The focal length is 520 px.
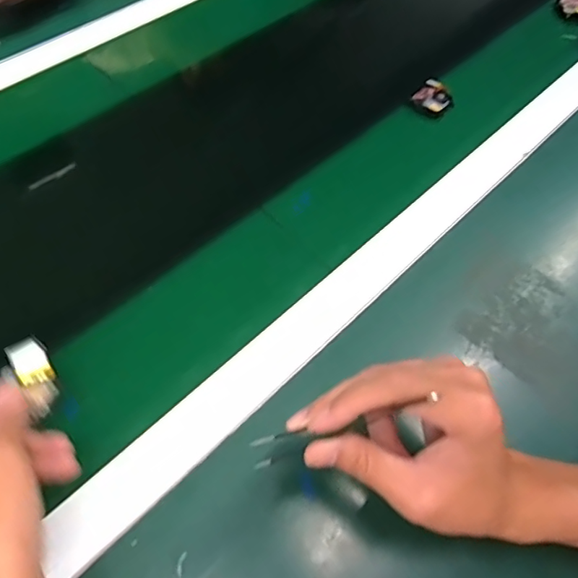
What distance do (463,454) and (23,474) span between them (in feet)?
0.754

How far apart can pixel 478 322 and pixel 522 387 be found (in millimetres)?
58

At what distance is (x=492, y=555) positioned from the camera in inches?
13.70

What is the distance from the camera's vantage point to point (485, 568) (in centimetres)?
34.6

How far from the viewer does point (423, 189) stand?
0.532 m

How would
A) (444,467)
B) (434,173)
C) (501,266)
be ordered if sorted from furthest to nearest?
(501,266), (434,173), (444,467)

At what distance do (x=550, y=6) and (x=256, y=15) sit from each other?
2.423 ft

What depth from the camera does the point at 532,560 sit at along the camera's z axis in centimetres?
34.4

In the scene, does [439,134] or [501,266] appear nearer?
[439,134]

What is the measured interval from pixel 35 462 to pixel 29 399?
0.043m

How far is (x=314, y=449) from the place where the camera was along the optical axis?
0.292m

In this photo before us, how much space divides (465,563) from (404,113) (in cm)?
42.6

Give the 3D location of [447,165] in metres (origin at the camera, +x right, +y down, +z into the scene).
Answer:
(0.167, -0.133, 0.536)

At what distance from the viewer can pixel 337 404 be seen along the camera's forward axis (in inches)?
11.20

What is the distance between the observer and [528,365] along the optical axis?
0.415 meters

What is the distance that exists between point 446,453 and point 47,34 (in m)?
0.719

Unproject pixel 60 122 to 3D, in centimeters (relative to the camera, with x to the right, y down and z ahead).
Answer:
(-44.0, -32.4, 96.8)

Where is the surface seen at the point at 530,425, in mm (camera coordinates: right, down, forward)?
(174, 95, 388)

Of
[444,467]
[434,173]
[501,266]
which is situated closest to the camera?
[444,467]

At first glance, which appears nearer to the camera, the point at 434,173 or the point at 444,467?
the point at 444,467

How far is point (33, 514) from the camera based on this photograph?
11.00 inches

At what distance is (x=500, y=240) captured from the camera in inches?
34.78
